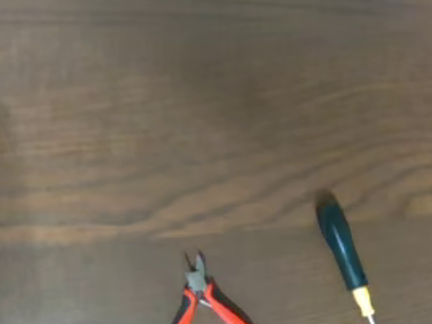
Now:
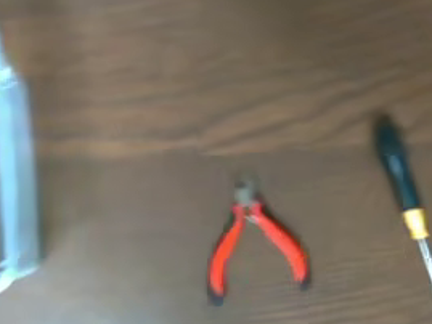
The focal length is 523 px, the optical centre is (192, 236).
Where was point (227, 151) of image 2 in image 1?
[176, 235]
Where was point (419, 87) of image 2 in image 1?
[358, 168]
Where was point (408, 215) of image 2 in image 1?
[356, 293]
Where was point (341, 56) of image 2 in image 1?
[283, 140]
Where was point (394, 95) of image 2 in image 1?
[336, 175]
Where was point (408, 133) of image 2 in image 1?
[350, 212]
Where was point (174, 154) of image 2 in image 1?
[123, 239]
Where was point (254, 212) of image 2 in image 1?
[206, 296]
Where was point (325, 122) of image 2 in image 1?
[271, 204]
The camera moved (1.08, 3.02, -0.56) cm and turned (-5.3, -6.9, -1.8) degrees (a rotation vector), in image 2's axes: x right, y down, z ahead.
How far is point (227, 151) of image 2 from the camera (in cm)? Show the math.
Match in image 1: (176, 235)
Lens distortion: small
Without the rotation = (176, 235) rotated by (5.3, 6.9, 1.8) degrees = (240, 187)
Shift in y = 187 - 151 = 36 px
Pixels from centre = 187 - 236 = -49 px
Depth = (focal length · move down - pixels from centre · move ahead) / shift = (523 · 3.02 - (-49) · (-0.56)) / 36 = (1579.46 - 27.44) / 36 = 1552.02 / 36 = 43.1 cm
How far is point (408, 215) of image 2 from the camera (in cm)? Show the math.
Match in image 1: (356, 293)
Lens distortion: small
Without the rotation = (356, 293) rotated by (5.3, 6.9, 1.8) degrees = (426, 252)
Shift in y = 252 - 215 = 37 px
Pixels from centre = 252 - 236 = 16 px
Depth = (focal length · move down - pixels from centre · move ahead) / shift = (523 · 3.02 - 16 · (-0.56)) / 37 = (1579.46 - (-8.96)) / 37 = 1588.42 / 37 = 42.9 cm
